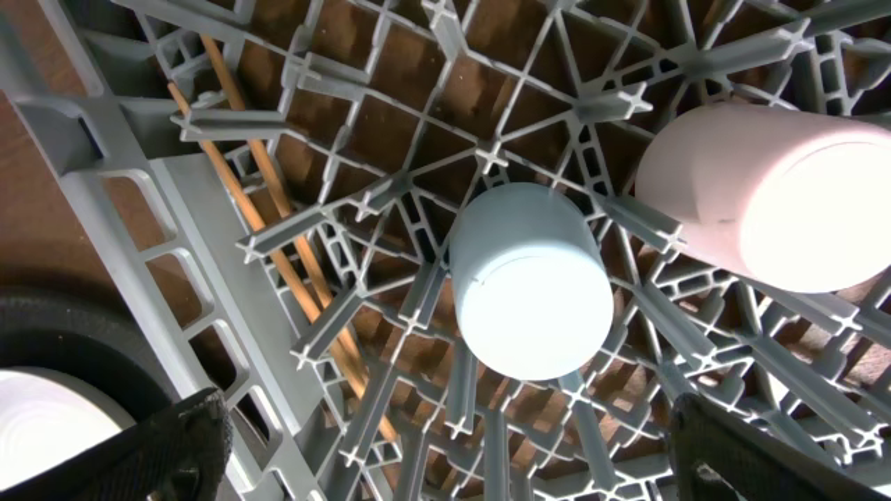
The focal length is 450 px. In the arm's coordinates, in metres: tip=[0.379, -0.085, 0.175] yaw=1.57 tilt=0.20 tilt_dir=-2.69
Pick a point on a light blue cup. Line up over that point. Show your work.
Light blue cup: at (536, 284)
Going straight down, the gripper lands at: (460, 293)
Gap right in the picture ≈ 0.027 m
Gap up in the picture ≈ 0.005 m
Picture right, in the arm's axes = (cos(yaw), sin(yaw)) = (cos(1.57), sin(1.57)) = (0.001, 1.000)
Picture up, in the arm's axes = (-sin(yaw), cos(yaw)) = (-1.000, 0.001)
Move = gap right · picture right + gap up · picture up = 0.027 · (0.001, 1.000) + 0.005 · (-1.000, 0.001) = (-0.005, 0.027) m
New position = tip + move = (0.379, -0.085) + (-0.005, 0.027) = (0.374, -0.058) m
Length of the move = √((-0.005)² + 0.027²) = 0.027 m
Lined up before moving (within 0.02 m)? 0.027 ≥ 0.02, so no
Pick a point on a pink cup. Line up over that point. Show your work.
Pink cup: at (773, 188)
Going straight down, the gripper lands at: (460, 293)
Gap right in the picture ≈ 0.102 m
Gap up in the picture ≈ 0.041 m
Picture right, in the arm's axes = (cos(yaw), sin(yaw)) = (cos(1.57), sin(1.57)) = (0.001, 1.000)
Picture up, in the arm's axes = (-sin(yaw), cos(yaw)) = (-1.000, 0.001)
Move = gap right · picture right + gap up · picture up = 0.102 · (0.001, 1.000) + 0.041 · (-1.000, 0.001) = (-0.041, 0.102) m
New position = tip + move = (0.379, -0.085) + (-0.041, 0.102) = (0.338, 0.017) m
Length of the move = √((-0.041)² + 0.102²) = 0.110 m
Lined up before moving (within 0.02 m)? 0.110 ≥ 0.02, so no
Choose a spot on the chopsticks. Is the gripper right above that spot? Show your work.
Chopsticks: at (242, 198)
Going straight down, the gripper lands at: (460, 293)
Gap right in the picture ≈ -0.128 m
Gap up in the picture ≈ 0.023 m
Picture right, in the arm's axes = (cos(yaw), sin(yaw)) = (cos(1.57), sin(1.57)) = (0.001, 1.000)
Picture up, in the arm's axes = (-sin(yaw), cos(yaw)) = (-1.000, 0.001)
Move = gap right · picture right + gap up · picture up = -0.128 · (0.001, 1.000) + 0.023 · (-1.000, 0.001) = (-0.023, -0.128) m
New position = tip + move = (0.379, -0.085) + (-0.023, -0.128) = (0.356, -0.213) m
Length of the move = √((-0.023)² + (-0.128)²) = 0.130 m
Lined up (within 0.02 m)? 0.130 ≥ 0.02, so no
